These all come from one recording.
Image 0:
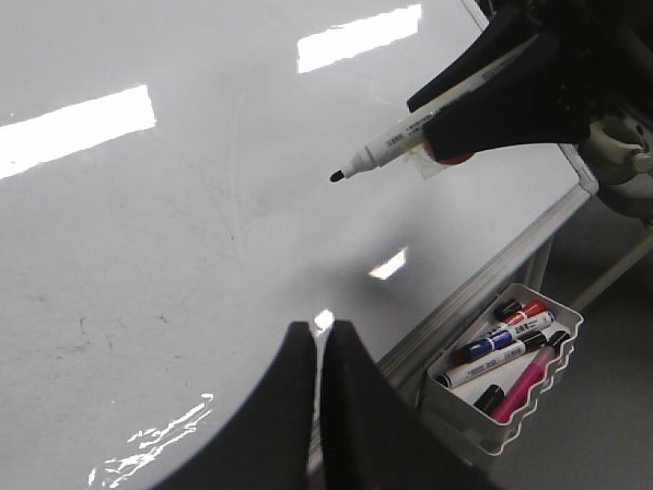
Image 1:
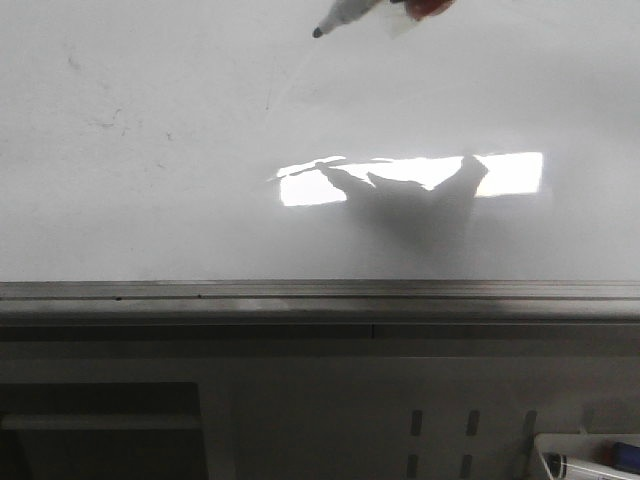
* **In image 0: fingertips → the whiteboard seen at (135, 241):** 181 mm
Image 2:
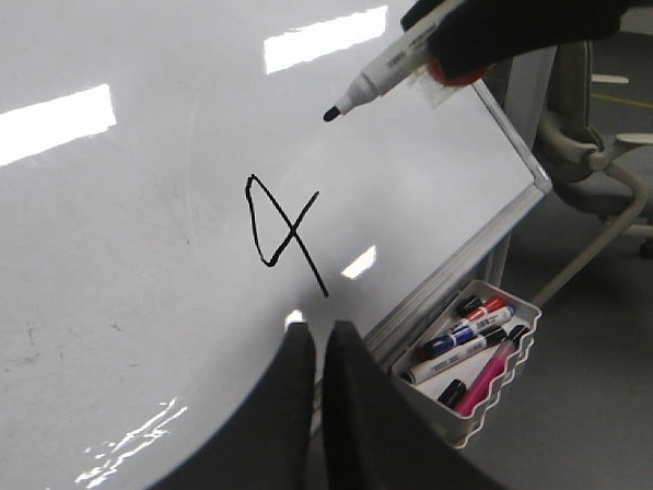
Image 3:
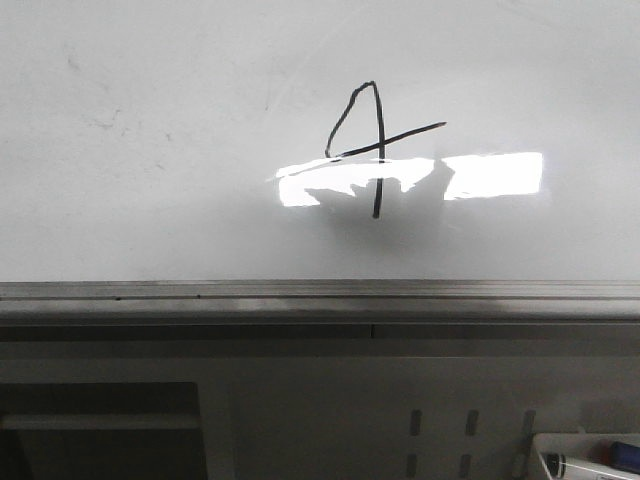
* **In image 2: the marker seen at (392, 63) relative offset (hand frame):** right 32 mm, then up 49 mm, then forward 133 mm
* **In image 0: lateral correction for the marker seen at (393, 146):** right 38 mm
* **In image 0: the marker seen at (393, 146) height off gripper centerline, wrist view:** up 7 mm
